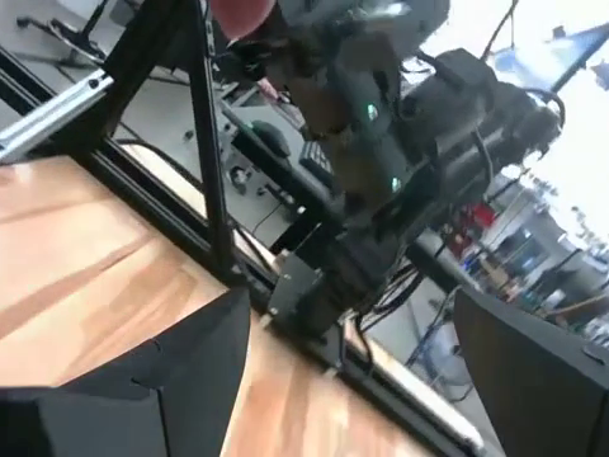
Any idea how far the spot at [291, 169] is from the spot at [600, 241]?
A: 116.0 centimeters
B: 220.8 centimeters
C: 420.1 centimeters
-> C
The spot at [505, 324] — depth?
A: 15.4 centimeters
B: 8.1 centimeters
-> B
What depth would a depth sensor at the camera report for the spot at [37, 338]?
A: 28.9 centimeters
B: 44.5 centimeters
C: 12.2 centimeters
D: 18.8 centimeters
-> A
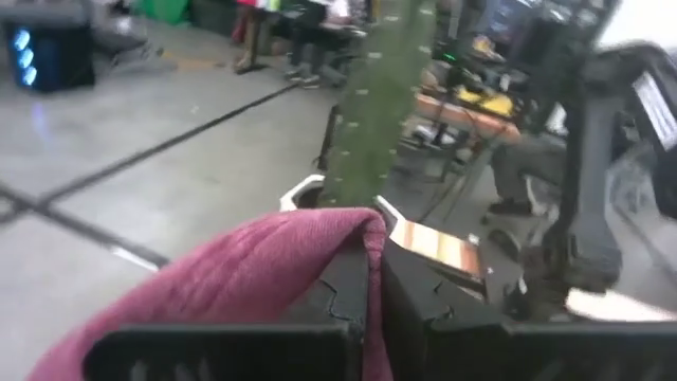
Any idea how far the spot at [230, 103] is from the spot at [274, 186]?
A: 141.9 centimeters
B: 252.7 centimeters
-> A
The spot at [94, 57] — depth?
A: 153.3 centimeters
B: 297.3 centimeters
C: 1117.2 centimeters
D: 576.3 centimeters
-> B
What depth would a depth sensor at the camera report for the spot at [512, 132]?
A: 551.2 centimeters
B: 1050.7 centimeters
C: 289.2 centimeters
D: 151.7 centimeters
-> D
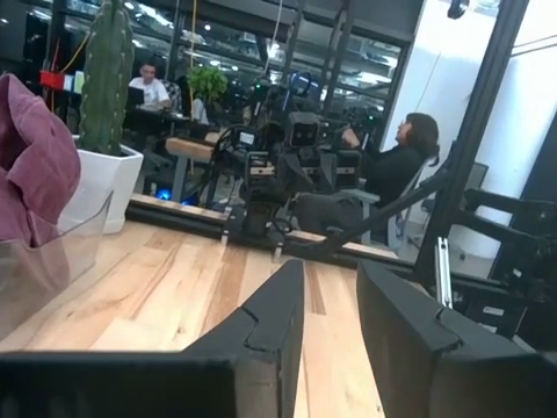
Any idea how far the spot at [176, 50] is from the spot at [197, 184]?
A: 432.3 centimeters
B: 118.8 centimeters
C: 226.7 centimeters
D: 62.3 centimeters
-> C
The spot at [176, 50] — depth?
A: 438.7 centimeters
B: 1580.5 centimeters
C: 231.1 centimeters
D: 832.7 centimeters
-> A
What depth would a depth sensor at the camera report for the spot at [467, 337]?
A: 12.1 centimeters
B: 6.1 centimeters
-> B
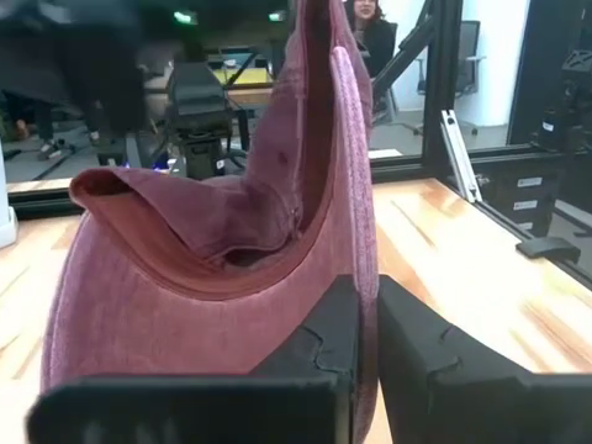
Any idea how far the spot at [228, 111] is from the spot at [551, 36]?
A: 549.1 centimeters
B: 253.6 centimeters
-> B
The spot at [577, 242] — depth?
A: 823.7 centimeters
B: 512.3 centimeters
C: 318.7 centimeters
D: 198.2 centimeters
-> D
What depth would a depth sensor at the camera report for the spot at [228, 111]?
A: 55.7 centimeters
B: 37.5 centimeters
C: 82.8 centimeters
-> A
